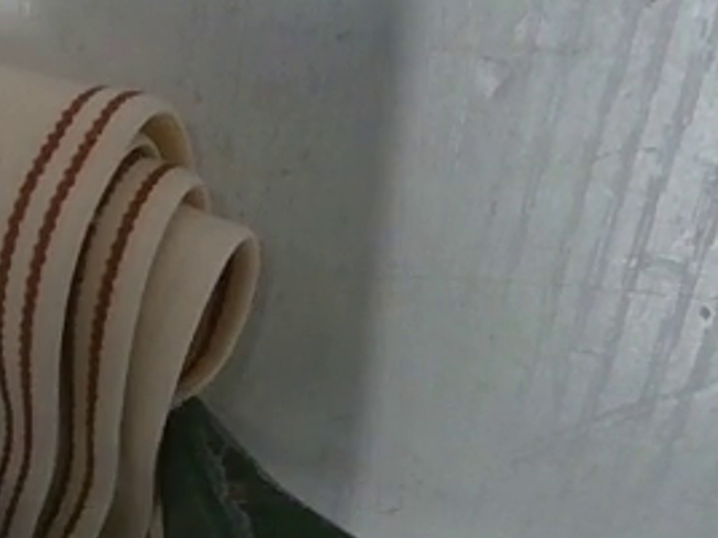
<question>I'd like the distance from the camera to pixel <695, 408>. A rough figure will do.</question>
<answer>About 15 cm.</answer>
<question>Looking at this photo, what's the depth of pixel <663, 60>? A rough figure will do.</question>
<answer>About 13 cm.</answer>
<question>Determine whether pixel <65, 70> is positioned at a distance of less than 10 cm from the camera.</question>
<answer>No.</answer>
